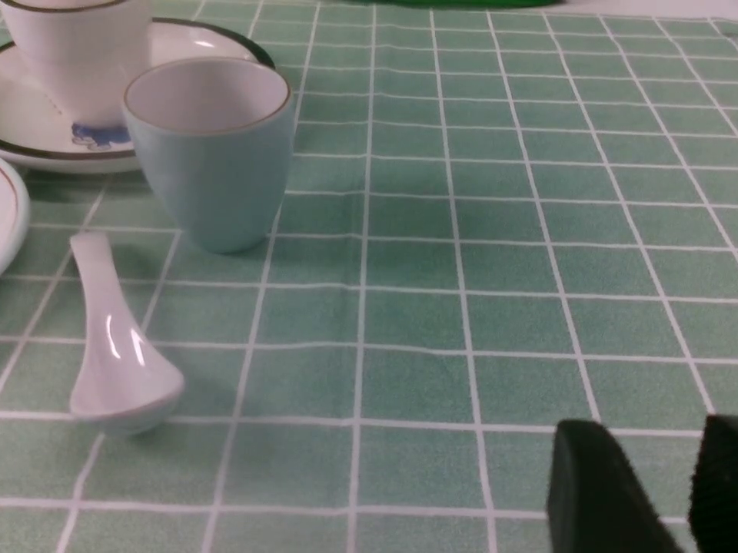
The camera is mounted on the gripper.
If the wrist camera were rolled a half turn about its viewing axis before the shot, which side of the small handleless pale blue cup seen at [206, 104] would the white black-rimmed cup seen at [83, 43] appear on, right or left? right
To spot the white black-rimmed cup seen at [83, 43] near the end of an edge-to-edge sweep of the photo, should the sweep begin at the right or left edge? right
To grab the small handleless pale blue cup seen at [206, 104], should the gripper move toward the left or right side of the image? left
